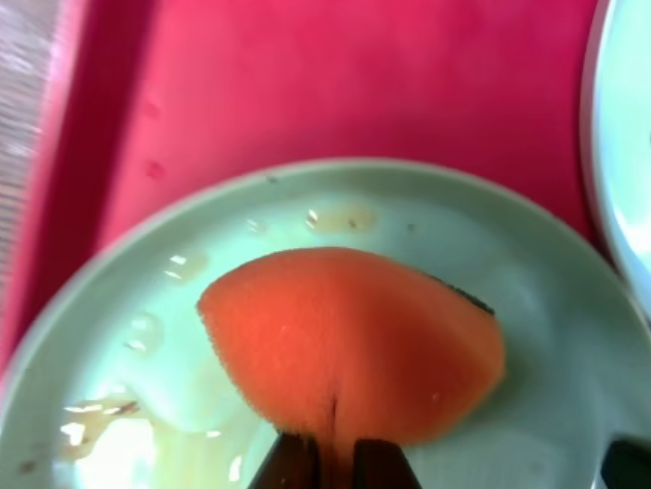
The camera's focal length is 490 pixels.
- camera range to the spot at pixel 6,226: 13cm
- depth of the spot at pixel 372,190: 13cm
- estimated depth of the spot at pixel 133,47: 13cm
- measured depth of the spot at pixel 169,261: 13cm
- farther one between the spot at pixel 379,417 and the spot at pixel 523,238: the spot at pixel 523,238
- distance camera to the spot at pixel 278,77: 13cm
- true distance the spot at pixel 169,261 to the spot at pixel 278,77: 6cm
